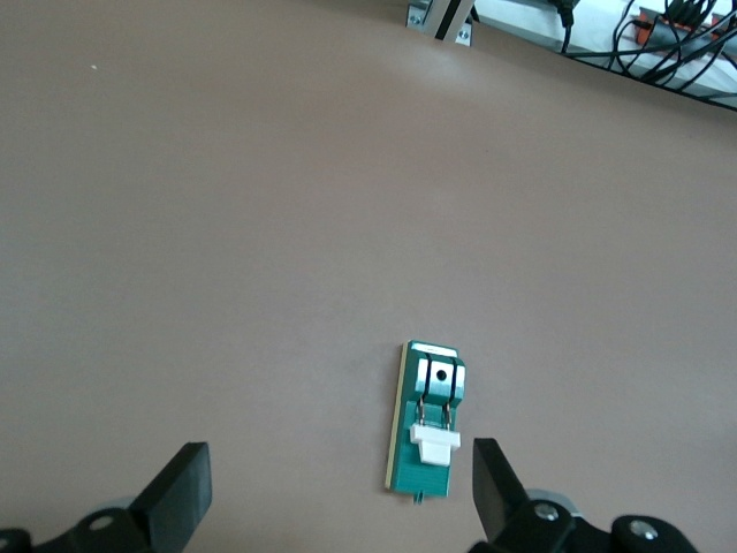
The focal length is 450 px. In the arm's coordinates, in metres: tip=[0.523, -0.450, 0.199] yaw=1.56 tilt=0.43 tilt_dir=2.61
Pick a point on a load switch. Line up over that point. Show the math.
Load switch: pixel (428, 421)
Spot straight below the gripper: (303, 430)
Gap right in the image: about 0.094 m
Gap up in the image: about 0.006 m
Image right, in the arm's axes = (cos(yaw), sin(yaw)) = (cos(1.56), sin(1.56)) = (0.011, 1.000)
Image up, in the arm's axes = (-sin(yaw), cos(yaw)) = (-1.000, 0.011)
Move = gap right * image right + gap up * image up = 0.094 * (0.011, 1.000) + 0.006 * (-1.000, 0.011) = (-0.005, 0.094) m
Target = tip + move = (0.523, -0.450) + (-0.005, 0.094) = (0.518, -0.356) m
Distance to move = sqrt((-0.005)^2 + 0.094^2) = 0.094 m
Already lined up (within 0.02 m)? 0.094 >= 0.02, so no
